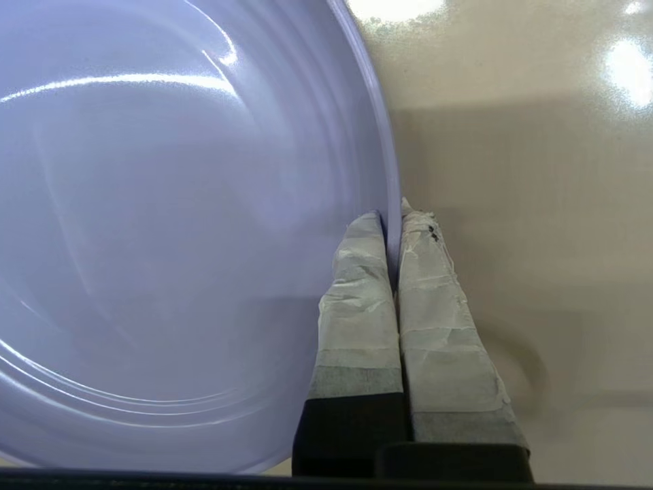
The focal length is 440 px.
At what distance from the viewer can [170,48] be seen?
0.554 ft

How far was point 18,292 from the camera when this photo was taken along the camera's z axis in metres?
0.200

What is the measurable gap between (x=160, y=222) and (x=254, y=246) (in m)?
0.045

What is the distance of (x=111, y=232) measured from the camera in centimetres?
19.6

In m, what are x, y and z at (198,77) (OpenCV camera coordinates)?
(-0.050, -0.066, 0.176)

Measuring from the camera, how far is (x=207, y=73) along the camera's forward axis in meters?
0.174

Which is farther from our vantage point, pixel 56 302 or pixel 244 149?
pixel 56 302

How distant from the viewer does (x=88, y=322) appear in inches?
8.04

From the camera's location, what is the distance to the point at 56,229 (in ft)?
0.644

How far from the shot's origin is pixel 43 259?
0.199 metres

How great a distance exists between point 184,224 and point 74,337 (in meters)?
0.075

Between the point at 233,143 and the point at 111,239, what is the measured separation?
70mm

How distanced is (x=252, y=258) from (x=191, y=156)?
49mm

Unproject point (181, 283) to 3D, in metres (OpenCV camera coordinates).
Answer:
(-0.061, 0.016, 0.190)

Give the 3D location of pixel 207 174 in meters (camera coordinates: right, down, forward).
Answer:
(-0.049, -0.029, 0.185)

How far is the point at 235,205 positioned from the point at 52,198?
0.079 metres

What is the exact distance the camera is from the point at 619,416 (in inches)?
6.31

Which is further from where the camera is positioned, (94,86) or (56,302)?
(56,302)

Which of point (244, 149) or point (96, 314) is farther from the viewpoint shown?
point (96, 314)

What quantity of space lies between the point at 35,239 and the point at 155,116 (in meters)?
0.077

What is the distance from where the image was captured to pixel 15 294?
20.0cm
